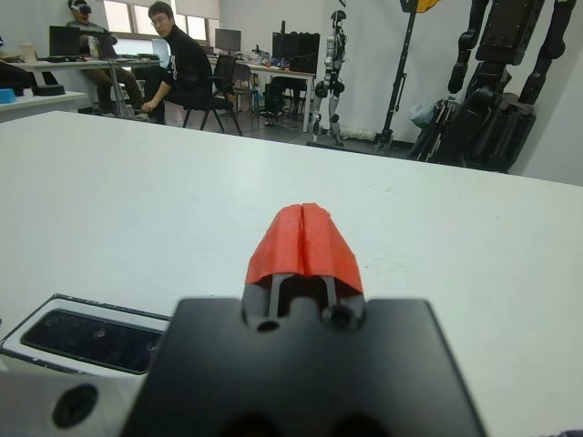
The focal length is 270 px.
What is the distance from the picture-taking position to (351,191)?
1.435 ft

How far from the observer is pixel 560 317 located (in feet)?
0.78

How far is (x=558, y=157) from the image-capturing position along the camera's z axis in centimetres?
225.2

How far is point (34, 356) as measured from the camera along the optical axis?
0.15 m

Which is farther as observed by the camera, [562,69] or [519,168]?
[519,168]

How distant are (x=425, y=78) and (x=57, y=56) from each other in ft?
14.01

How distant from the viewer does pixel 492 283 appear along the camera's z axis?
27.0 cm

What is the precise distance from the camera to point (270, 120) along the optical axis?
4.39 meters

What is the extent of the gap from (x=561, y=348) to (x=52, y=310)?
376 millimetres

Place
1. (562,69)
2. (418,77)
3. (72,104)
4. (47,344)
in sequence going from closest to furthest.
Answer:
(47,344) → (72,104) → (562,69) → (418,77)

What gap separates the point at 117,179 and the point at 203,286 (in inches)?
11.20

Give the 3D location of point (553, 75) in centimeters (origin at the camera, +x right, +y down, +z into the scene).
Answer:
(216.4, -137.4, 224.3)

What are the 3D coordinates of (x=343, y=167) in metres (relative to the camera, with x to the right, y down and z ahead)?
(0.087, -0.136, 0.538)

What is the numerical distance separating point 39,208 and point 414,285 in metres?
0.43

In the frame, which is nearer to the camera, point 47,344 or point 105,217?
point 47,344

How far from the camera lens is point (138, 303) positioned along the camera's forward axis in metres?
0.22

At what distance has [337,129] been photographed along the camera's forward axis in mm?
3603
